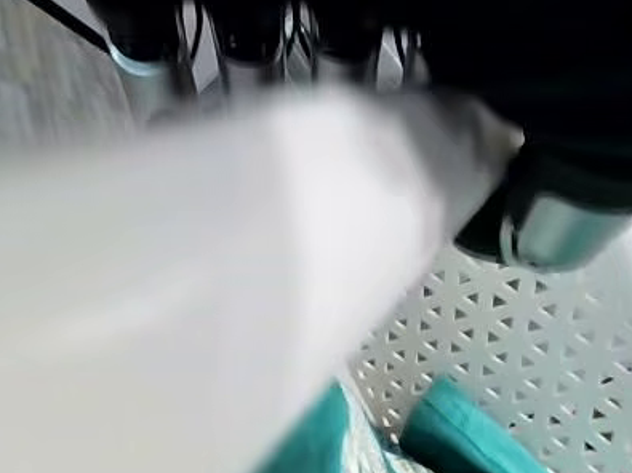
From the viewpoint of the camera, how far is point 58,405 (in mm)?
49

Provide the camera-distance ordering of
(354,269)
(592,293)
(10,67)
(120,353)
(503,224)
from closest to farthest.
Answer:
(120,353) < (354,269) < (503,224) < (592,293) < (10,67)

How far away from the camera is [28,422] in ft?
0.15

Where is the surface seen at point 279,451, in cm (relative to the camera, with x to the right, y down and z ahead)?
(-1.1, 6.3, 14.3)

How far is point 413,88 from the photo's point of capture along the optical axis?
0.279ft

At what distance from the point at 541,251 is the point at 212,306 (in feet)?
0.23

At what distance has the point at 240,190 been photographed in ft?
0.21

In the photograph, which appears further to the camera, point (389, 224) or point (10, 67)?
point (10, 67)

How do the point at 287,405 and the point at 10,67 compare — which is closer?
the point at 287,405

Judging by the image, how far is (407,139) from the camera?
0.08 m

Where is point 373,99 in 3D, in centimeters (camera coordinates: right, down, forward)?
(0.9, -2.2, 8.2)

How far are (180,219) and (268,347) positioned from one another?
0.02m

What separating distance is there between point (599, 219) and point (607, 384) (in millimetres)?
151

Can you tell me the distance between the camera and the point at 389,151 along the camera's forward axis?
0.08m

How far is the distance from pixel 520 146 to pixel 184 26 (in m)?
0.06

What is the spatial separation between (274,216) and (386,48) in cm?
4.3

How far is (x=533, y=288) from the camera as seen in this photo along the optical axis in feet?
0.69

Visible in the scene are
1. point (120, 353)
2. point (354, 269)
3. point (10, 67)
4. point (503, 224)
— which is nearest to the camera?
point (120, 353)

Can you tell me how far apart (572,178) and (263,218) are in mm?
53

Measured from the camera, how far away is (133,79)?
0.303 ft

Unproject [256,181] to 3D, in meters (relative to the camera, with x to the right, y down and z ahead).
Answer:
(-0.008, -0.007, 0.065)

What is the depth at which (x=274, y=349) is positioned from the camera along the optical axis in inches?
2.64
